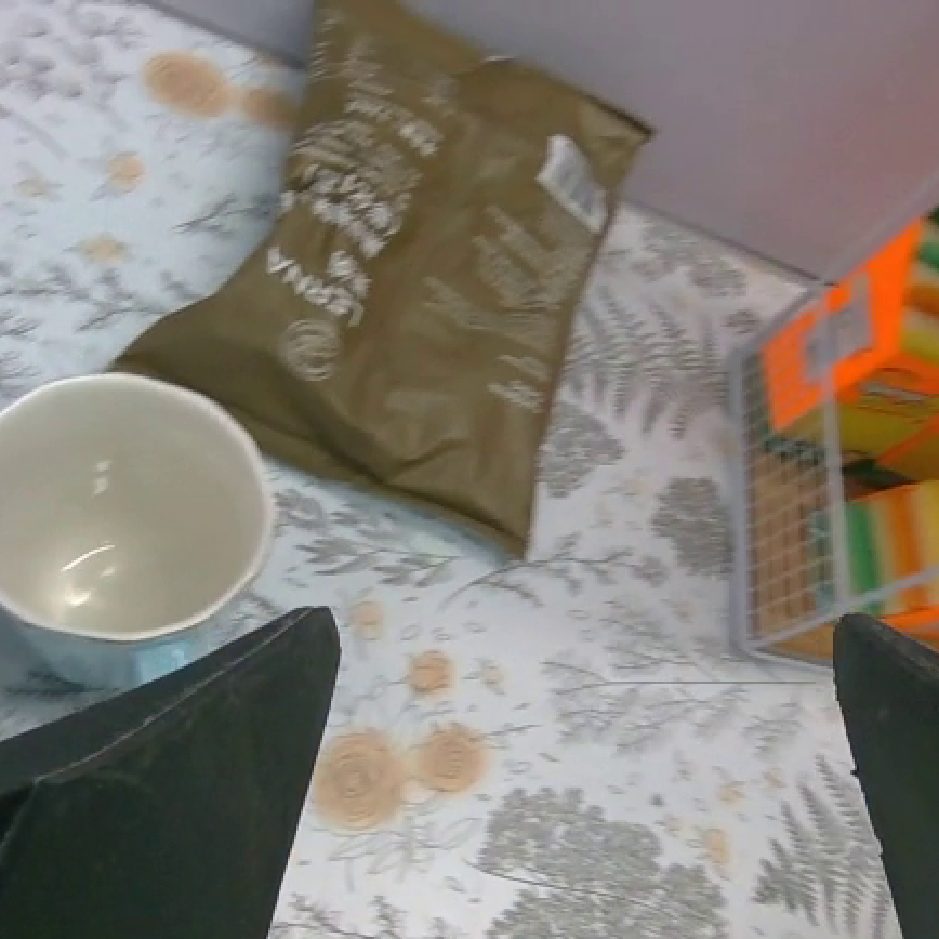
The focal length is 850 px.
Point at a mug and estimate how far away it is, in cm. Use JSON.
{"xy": [111, 503], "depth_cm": 29.4}
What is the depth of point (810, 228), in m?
0.567
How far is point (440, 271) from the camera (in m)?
0.414
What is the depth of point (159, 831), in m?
0.090
